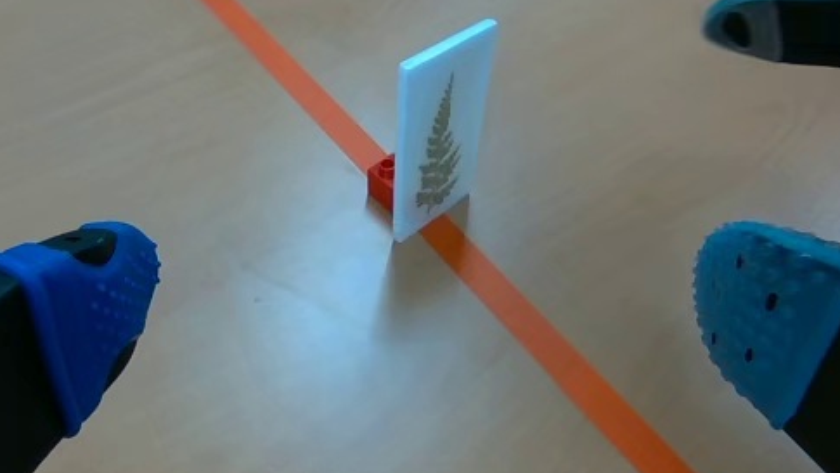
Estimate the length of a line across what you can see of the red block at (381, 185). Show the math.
True span ≈ 2.4 cm
Edge pixels: (381, 160), (381, 205)
Span in the image = 205 - 160 = 45 px
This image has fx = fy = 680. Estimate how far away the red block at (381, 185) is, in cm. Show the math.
Distance = focal length × true span / span in the image = 680 × 2.4 / 45 = 36.3 cm
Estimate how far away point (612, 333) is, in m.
0.33
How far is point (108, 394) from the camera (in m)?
0.30
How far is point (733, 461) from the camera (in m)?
0.30
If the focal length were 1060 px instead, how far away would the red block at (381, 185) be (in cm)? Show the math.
Distance = focal length × true span / span in the image = 1060 × 2.4 / 45 = 56.5 cm
